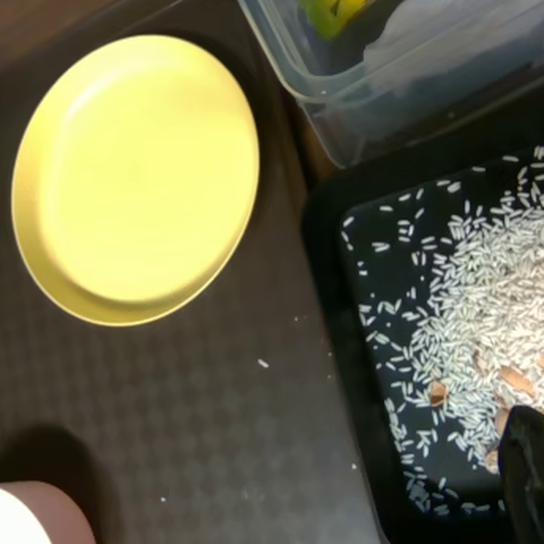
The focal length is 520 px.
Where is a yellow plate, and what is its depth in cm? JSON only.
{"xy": [138, 166], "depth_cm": 33.6}
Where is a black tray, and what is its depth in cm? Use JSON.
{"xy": [492, 138], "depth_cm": 25.5}
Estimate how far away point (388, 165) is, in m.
0.27
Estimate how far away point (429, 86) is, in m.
0.26
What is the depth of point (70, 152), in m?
0.36
